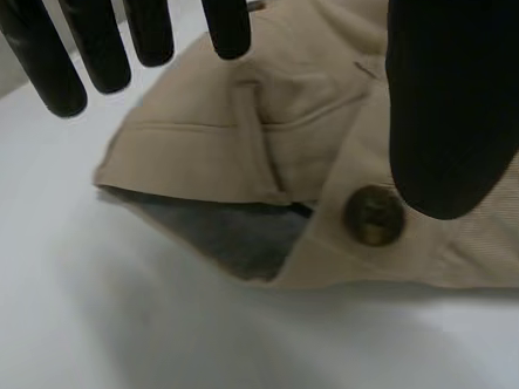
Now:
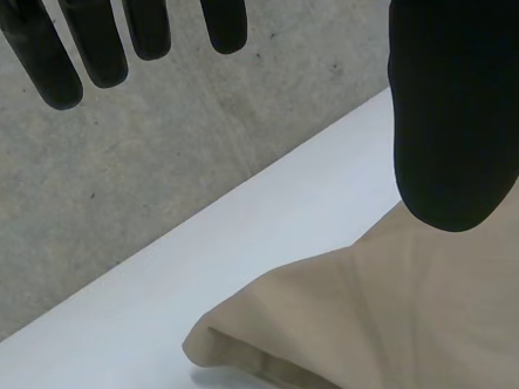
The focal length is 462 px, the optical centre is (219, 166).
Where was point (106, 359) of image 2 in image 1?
out of view
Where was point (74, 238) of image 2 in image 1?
out of view
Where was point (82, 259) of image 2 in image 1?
out of view
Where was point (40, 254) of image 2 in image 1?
out of view
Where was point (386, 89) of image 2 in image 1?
out of view
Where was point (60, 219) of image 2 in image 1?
out of view
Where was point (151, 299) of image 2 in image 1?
out of view
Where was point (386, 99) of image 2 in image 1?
out of view
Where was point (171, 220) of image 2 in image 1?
out of view
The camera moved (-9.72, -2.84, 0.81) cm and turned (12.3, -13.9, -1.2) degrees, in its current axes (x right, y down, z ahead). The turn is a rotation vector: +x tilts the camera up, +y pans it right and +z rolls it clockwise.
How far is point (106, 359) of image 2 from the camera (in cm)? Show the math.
In image 1: out of view, so can't triangulate
Depth ≈ 47.0 cm
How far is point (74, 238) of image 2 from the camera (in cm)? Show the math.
In image 1: out of view, so can't triangulate
Depth ≈ 61.6 cm
